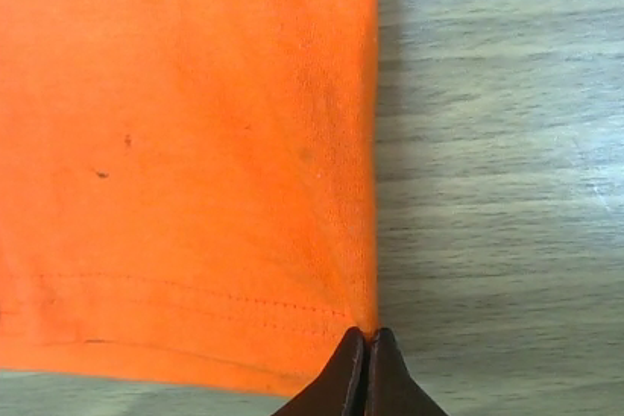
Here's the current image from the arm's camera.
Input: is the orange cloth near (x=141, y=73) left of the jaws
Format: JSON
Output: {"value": true}
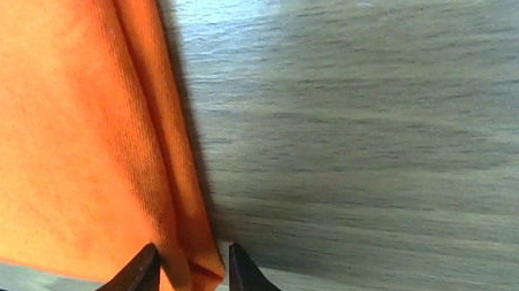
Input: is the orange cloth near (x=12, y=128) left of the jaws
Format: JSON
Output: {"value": true}
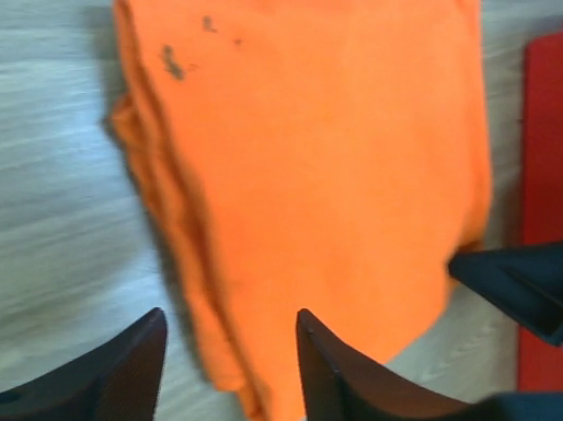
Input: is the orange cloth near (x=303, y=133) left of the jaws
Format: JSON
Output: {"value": false}
